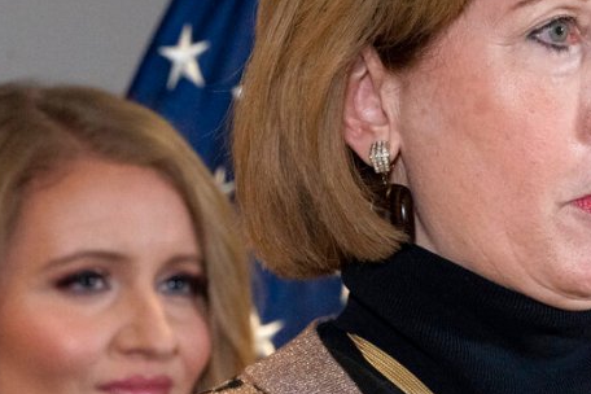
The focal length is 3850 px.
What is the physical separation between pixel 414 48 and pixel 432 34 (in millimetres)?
35

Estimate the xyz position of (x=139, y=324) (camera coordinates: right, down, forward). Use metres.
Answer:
(-0.25, 0.21, 6.25)

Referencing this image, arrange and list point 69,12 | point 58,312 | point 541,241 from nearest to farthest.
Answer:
point 541,241 < point 58,312 < point 69,12

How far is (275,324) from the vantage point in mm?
7329

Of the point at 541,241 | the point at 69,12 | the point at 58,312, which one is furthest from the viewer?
the point at 69,12

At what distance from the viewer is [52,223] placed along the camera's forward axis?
6.38 metres

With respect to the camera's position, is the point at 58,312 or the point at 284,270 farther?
the point at 58,312

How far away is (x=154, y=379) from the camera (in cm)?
621

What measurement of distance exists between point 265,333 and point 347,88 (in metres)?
3.96

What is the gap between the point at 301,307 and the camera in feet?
23.9

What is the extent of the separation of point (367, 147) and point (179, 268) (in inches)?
124

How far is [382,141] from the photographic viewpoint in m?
3.34

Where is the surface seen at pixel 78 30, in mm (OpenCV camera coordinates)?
(-447, -343, 7937)

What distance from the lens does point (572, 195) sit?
312 cm

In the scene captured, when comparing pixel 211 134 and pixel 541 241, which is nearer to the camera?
pixel 541 241

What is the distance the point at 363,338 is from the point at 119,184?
3149 millimetres

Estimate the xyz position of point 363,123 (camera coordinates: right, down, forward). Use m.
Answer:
(0.06, -0.06, 3.35)

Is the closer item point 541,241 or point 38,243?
point 541,241

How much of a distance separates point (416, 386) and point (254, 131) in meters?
0.31

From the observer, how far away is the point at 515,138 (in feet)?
10.2

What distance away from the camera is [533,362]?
10.6ft

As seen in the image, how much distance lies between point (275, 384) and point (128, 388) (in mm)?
2963

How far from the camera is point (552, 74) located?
3.13 metres
